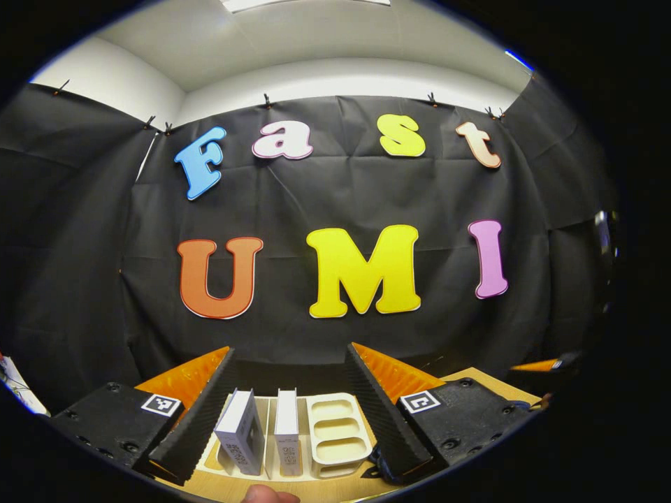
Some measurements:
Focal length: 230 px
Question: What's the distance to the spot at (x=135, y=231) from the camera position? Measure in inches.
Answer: 22.9 inches.

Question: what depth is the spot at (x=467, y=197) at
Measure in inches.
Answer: 26.5 inches.

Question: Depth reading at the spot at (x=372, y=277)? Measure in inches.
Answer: 24.4 inches.

